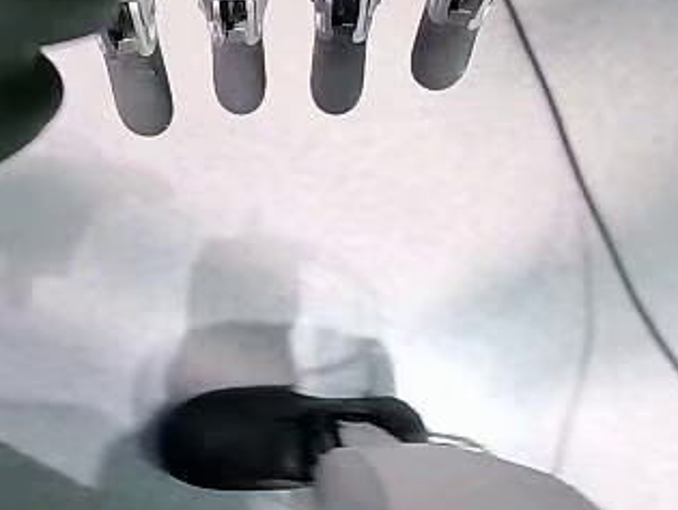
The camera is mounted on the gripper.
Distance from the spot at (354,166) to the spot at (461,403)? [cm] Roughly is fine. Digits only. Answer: 19
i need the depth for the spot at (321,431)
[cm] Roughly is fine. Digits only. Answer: 46
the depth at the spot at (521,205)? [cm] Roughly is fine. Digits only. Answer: 53
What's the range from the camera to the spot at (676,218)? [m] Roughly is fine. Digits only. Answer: 0.54
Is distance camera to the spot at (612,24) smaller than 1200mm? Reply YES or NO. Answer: YES
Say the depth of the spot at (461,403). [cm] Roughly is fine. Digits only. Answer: 52
